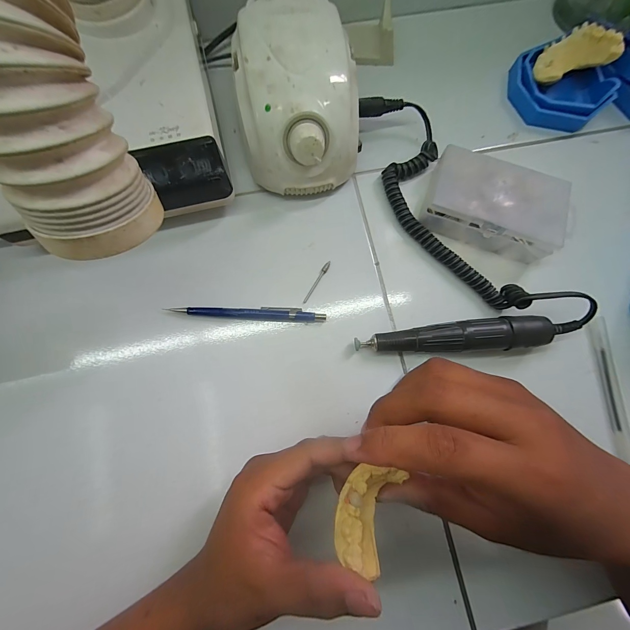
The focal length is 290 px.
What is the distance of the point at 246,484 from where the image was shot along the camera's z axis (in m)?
0.17

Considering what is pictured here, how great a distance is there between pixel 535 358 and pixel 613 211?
0.18 meters

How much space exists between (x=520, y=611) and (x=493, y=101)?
1.527 ft

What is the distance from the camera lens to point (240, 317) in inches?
10.10

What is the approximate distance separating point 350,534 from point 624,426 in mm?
261

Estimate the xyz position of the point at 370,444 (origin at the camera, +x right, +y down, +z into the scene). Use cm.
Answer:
(2.6, 6.1, 13.6)

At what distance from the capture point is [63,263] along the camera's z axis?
320 millimetres

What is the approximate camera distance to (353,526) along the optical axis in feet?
0.48

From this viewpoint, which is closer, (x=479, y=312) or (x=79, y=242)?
(x=79, y=242)

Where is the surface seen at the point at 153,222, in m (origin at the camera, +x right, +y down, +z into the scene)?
(-0.089, -0.051, 0.159)

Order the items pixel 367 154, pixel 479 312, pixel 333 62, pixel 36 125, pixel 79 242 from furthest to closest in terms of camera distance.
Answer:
pixel 367 154, pixel 479 312, pixel 333 62, pixel 79 242, pixel 36 125

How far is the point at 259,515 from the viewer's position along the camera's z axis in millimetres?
162

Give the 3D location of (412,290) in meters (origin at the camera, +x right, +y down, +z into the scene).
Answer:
(0.090, -0.023, 0.268)

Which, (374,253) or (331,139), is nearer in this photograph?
(331,139)

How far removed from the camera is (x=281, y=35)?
0.22 meters

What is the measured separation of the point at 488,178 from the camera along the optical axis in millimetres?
254

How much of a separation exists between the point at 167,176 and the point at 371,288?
0.19 meters

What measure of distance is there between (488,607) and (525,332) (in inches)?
8.47

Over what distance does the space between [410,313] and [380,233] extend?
0.08 metres

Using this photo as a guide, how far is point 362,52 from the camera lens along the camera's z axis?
0.31 meters

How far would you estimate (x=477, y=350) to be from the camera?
9.47 inches

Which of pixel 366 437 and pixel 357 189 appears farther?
pixel 357 189

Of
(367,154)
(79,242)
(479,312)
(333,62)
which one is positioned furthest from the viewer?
(367,154)
